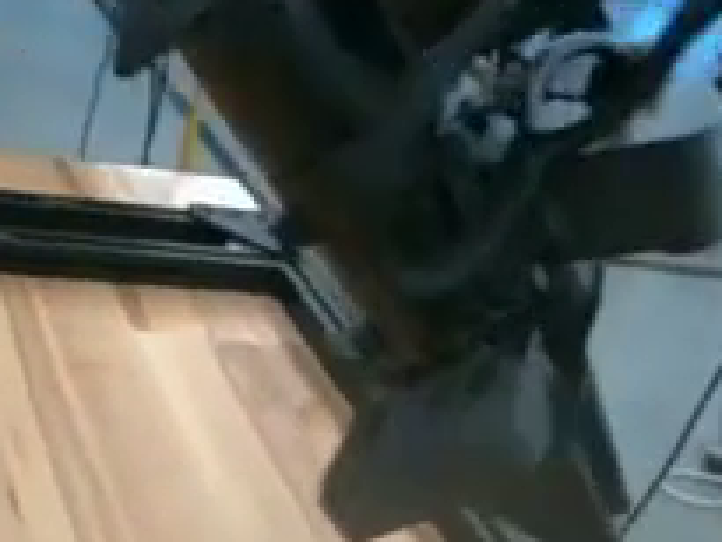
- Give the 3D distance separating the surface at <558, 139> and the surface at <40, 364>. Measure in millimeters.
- ~343 millimeters
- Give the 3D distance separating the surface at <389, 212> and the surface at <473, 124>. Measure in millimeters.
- ~32 millimeters
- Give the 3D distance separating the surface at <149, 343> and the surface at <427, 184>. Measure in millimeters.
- ~342 millimeters
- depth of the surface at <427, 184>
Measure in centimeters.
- ~31.4 centimeters
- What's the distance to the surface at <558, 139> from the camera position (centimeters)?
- ~31.1 centimeters
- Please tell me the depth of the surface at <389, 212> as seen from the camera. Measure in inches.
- ~12.4 inches
